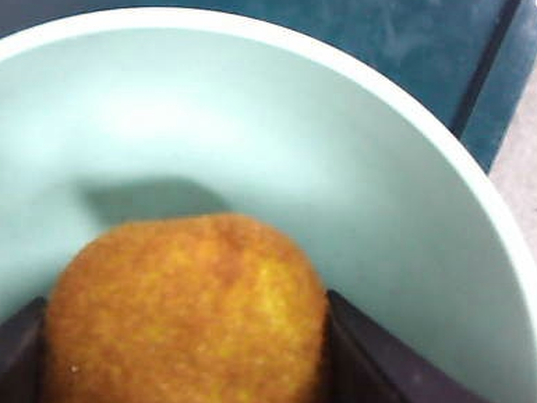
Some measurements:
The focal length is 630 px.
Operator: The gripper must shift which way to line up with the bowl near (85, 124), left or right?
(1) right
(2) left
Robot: (2) left
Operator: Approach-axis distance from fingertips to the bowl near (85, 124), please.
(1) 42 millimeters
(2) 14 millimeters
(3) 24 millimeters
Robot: (3) 24 millimeters
